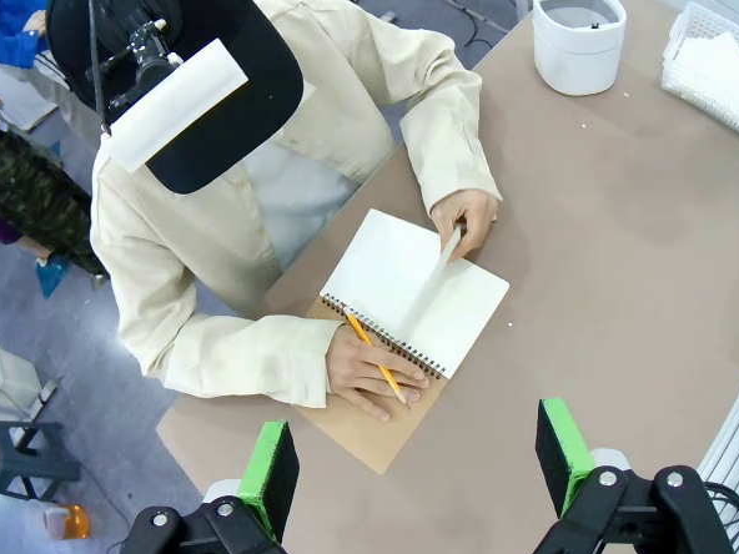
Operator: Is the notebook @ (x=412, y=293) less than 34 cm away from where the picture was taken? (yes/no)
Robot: No
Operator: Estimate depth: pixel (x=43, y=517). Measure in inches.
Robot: 51.1 in
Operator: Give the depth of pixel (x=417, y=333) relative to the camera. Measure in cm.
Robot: 55.0 cm
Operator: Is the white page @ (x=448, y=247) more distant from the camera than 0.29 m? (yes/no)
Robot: Yes
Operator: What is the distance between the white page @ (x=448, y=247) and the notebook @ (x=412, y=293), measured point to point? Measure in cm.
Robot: 8.0 cm
